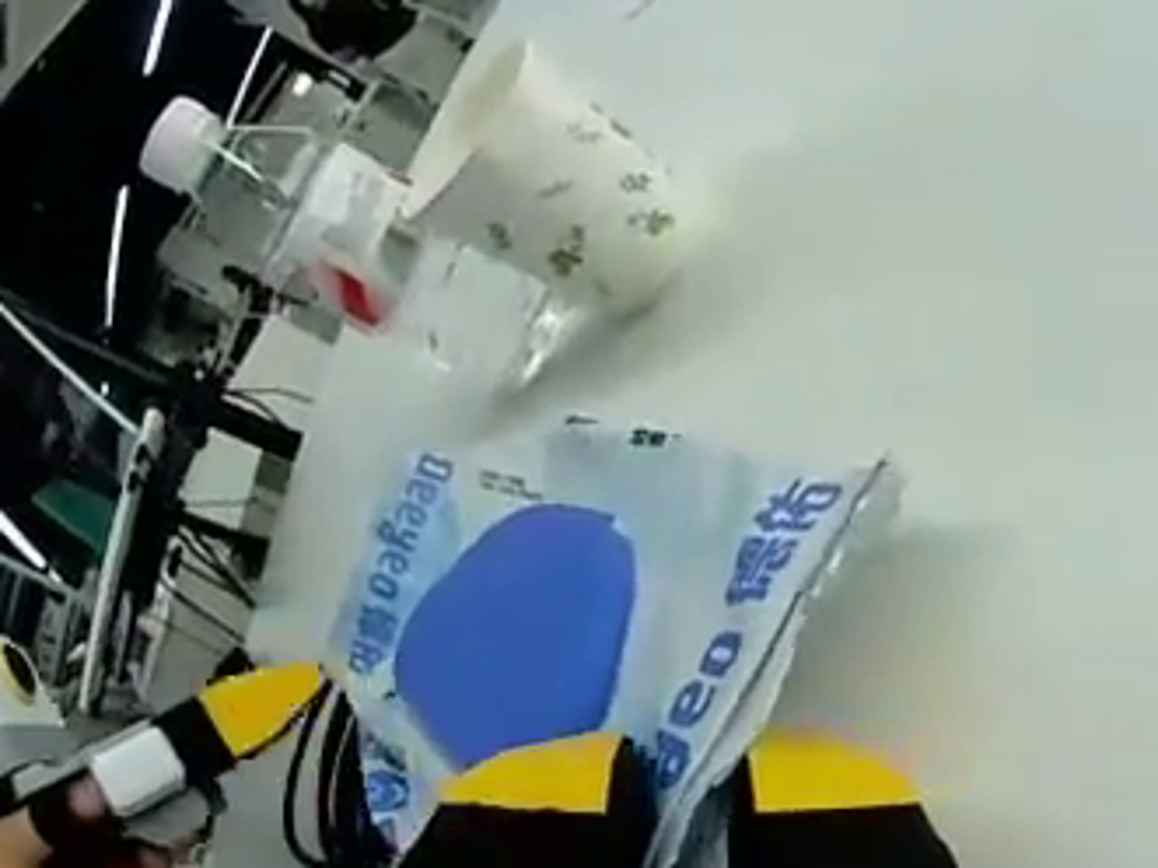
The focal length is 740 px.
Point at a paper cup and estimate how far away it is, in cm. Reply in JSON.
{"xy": [530, 176], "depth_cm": 19.6}
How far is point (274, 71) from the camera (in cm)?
430.1
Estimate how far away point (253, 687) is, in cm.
22.2
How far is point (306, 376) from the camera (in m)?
1.959
